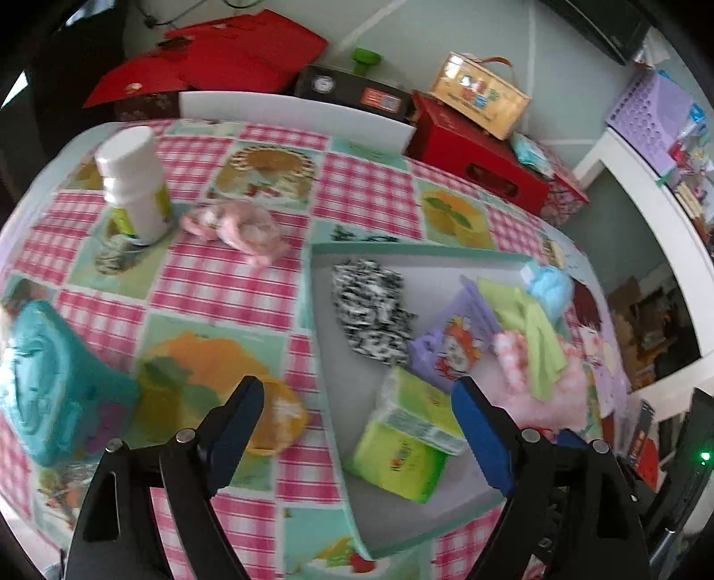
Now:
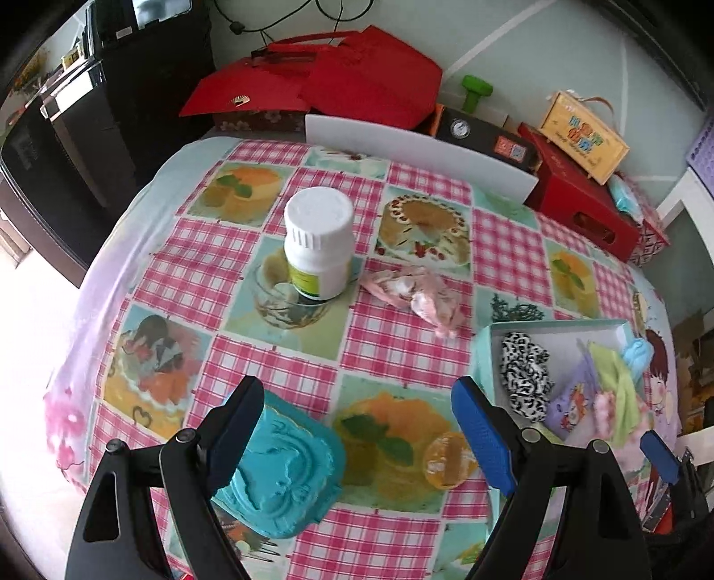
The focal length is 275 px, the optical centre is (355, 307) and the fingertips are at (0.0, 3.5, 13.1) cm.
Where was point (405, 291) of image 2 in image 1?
[211, 218]
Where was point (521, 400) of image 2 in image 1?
[363, 335]
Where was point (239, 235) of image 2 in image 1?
[96, 200]
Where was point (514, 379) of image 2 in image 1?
[347, 307]
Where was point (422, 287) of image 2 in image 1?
[228, 211]
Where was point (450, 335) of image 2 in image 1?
[261, 262]
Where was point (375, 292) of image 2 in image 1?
[188, 226]
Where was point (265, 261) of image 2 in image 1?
[109, 219]
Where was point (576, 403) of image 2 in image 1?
[459, 342]
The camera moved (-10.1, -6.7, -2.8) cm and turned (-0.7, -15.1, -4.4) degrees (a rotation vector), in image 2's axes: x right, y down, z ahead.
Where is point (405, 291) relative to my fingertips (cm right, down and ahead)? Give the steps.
In image 1: (211, 218)
Lens distortion: too large to triangulate
Depth by eye ≈ 24.2 cm
Right of the camera = (x - centre x) · depth / focal length = (405 - 355) · 24.2 / 275 = 4.4 cm
Down from the camera = (y - centre y) · depth / focal length = (291 - 307) · 24.2 / 275 = -1.4 cm
Offset = (right, down, depth) - fingertips = (4.4, -1.4, 24.2) - (0.0, 3.5, 13.1) = (4.4, -4.9, 11.1) cm
Is that point where the fingertips would close? no
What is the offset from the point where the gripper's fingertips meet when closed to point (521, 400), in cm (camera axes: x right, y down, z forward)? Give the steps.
In image 1: (363, 335)
Lens distortion: too large to triangulate
Depth by eye ≈ 21.3 cm
Right of the camera ≈ 15.6 cm
Down from the camera ≈ 8.8 cm
Offset = (right, down, depth) - fingertips = (15.6, 8.8, 21.3) - (0.0, 3.5, 13.1) = (15.6, 5.3, 8.2) cm
Is that point where the fingertips would close? no
